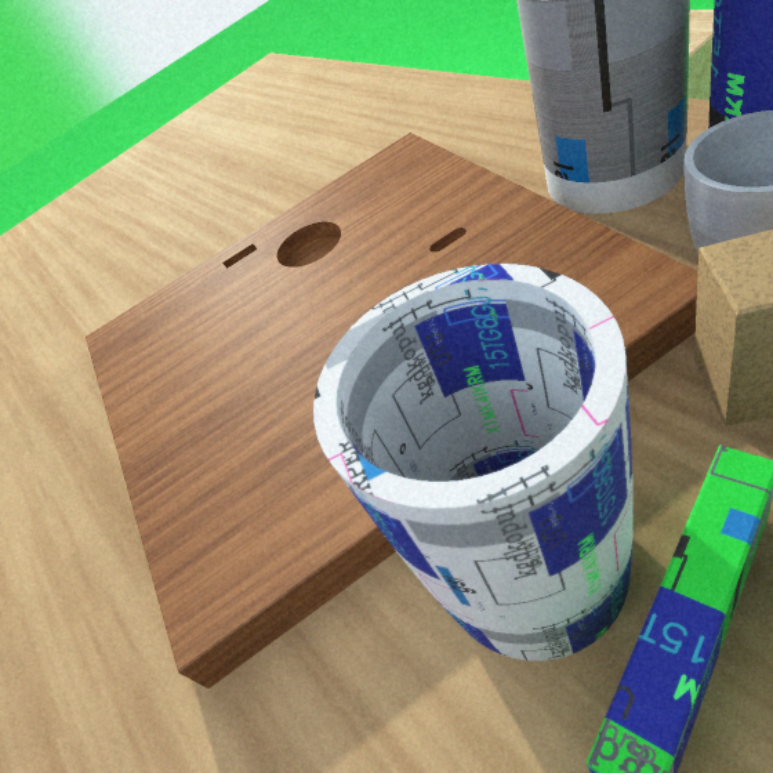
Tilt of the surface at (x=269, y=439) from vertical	90°
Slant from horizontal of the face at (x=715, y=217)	87°
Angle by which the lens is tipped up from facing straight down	45°
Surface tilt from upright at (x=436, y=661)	90°
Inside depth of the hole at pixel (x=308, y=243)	1 centimetre
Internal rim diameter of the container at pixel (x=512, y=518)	5 centimetres
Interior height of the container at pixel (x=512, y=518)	8 centimetres
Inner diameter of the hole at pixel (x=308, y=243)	3 centimetres
